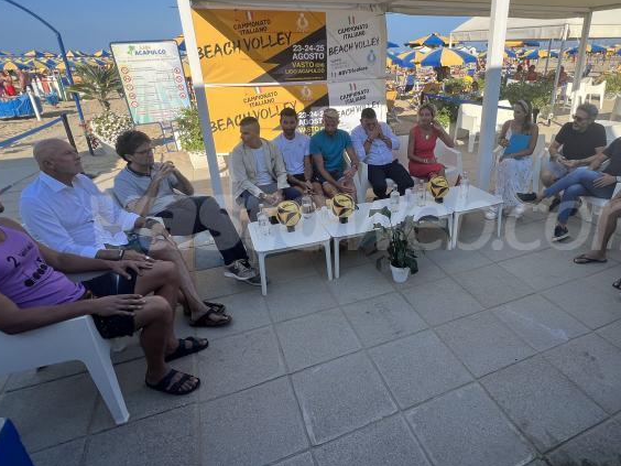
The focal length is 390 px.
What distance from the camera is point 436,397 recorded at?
6.95ft

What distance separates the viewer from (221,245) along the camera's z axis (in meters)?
3.43

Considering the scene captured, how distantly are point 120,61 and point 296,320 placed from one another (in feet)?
20.7

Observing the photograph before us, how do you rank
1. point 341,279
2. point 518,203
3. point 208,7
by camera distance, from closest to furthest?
point 341,279, point 518,203, point 208,7

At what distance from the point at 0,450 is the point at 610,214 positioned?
399 cm

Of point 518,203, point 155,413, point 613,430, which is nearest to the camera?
point 613,430

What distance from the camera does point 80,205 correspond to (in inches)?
107

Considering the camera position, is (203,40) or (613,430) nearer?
(613,430)

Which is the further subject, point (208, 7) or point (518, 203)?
point (208, 7)

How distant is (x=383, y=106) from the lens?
20.0 ft

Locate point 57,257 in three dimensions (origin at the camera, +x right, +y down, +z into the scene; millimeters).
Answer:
(-1385, 120, 2468)

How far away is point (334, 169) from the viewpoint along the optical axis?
13.5 ft

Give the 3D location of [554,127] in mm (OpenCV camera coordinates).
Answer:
(5600, -2432, 7999)

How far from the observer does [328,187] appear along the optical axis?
13.3 ft

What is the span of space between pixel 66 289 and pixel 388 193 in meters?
3.08

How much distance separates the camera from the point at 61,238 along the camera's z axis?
257 cm

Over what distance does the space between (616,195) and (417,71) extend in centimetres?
1729

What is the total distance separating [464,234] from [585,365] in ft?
6.23

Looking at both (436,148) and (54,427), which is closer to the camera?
(54,427)

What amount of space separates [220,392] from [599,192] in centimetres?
372

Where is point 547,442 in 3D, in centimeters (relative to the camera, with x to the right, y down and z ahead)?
(116, 101, 179)

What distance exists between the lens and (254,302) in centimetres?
313

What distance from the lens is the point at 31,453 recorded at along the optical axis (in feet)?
7.20
